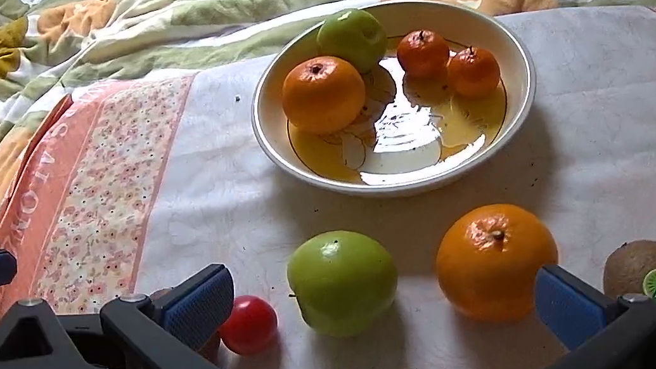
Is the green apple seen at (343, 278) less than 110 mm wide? yep
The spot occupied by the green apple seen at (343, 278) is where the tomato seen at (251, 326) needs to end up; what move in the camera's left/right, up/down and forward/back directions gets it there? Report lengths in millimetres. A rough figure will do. 51 mm right; 33 mm up; 12 mm back
